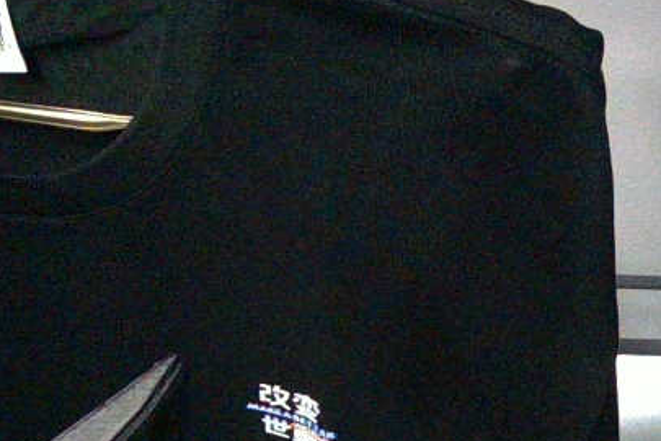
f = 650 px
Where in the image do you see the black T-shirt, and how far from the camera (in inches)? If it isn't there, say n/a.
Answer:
(359, 188), 9.3 inches
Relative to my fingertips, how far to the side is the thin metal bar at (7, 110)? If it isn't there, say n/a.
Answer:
left by 6.0 inches
